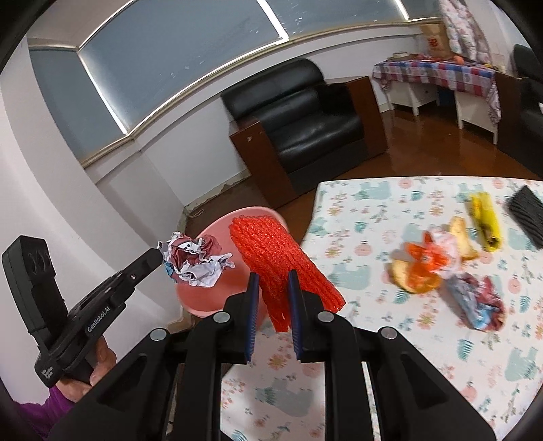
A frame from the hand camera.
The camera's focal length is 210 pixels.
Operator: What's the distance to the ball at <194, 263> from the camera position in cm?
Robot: About 19.7 centimeters from the camera.
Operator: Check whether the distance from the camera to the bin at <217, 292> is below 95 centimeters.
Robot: Yes
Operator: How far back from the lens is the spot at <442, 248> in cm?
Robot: About 16.1 centimeters from the camera.
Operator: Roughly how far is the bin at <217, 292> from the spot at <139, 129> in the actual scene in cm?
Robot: It's about 171.4 centimeters.
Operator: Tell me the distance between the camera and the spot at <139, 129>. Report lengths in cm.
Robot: 139.6 centimeters or so.
